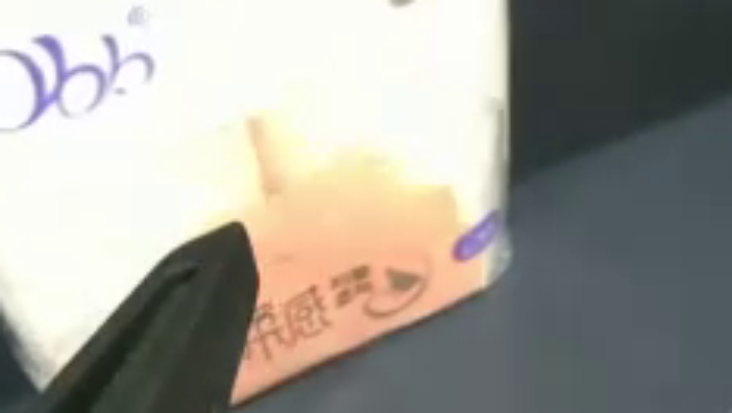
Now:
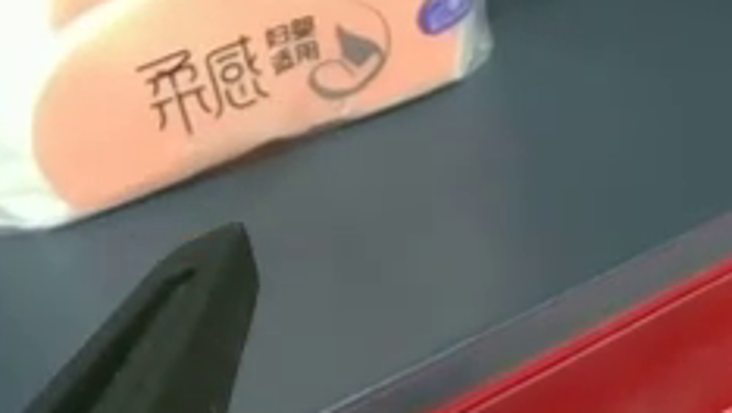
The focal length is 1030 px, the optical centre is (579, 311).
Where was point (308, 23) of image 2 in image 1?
[364, 269]
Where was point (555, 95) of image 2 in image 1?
[565, 305]
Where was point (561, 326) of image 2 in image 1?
out of view
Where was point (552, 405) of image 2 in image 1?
out of view
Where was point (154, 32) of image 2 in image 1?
hidden
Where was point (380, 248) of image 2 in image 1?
out of view
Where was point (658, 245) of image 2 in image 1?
out of view
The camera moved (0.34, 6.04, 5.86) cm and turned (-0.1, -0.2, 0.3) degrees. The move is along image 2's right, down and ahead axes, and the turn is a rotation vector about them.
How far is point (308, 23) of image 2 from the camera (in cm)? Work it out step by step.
Match in image 1: (364, 269)
Lens distortion: small
Corrected for the turn = (364, 269) rotated by (0.1, 0.2, -0.3) degrees = (368, 268)
Shift in y = 268 - 23 = 245 px
Pixels from centre = 268 - 311 = -43 px
Depth = (focal length * move down - pixels from centre * move ahead) / shift = (1030 * 6.04 - (-43) * 5.86) / 245 = (6221.2 - (-251.98)) / 245 = 6473.18 / 245 = 26.4 cm
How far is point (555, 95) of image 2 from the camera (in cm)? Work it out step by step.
Match in image 1: (565, 305)
Lens distortion: small
Corrected for the turn = (565, 305) rotated by (0.1, 0.2, -0.3) degrees = (569, 303)
Shift in y = 303 - 95 = 208 px
Pixels from centre = 303 - 311 = -8 px
Depth = (focal length * move down - pixels from centre * move ahead) / shift = (1030 * 6.04 - (-8) * 5.86) / 208 = (6221.2 - (-46.88)) / 208 = 6268.08 / 208 = 30.1 cm
